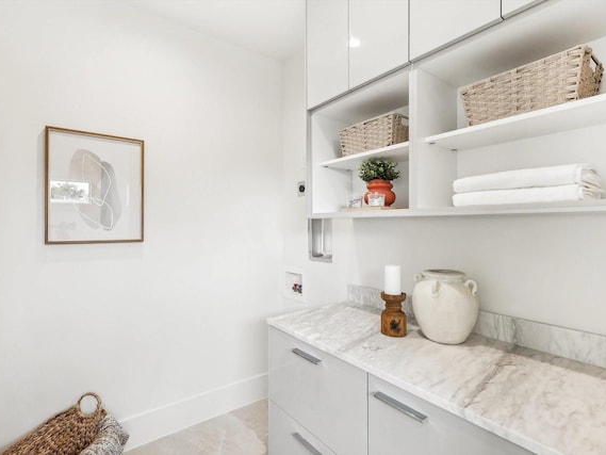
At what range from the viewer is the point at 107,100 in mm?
1803

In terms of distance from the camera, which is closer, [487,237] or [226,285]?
[487,237]

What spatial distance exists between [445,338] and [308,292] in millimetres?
1183

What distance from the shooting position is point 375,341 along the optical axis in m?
1.31

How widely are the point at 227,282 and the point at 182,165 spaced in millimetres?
867

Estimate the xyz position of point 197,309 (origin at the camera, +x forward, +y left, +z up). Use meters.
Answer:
(2.16, 0.72, -0.56)

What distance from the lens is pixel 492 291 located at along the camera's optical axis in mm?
1368

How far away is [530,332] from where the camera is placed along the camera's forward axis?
1.24 meters

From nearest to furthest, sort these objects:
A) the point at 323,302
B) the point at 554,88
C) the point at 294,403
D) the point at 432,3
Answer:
1. the point at 554,88
2. the point at 432,3
3. the point at 294,403
4. the point at 323,302

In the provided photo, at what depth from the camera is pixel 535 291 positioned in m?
1.25

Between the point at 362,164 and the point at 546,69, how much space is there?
0.76m

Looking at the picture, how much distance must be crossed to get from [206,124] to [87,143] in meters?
0.73

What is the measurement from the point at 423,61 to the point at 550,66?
0.42 m

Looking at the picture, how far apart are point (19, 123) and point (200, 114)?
3.17ft

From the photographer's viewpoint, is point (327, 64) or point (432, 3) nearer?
point (432, 3)

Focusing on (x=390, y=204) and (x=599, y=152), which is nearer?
(x=599, y=152)

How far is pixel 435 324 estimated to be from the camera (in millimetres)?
1258

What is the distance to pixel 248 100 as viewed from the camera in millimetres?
2380

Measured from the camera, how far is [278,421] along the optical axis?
4.99ft

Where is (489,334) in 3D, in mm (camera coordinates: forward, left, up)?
(1357, -773, -442)

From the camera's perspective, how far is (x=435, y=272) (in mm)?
1350

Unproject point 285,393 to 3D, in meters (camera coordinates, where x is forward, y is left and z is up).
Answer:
(1.47, 0.08, -0.76)

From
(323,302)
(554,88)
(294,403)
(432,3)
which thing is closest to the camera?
(554,88)
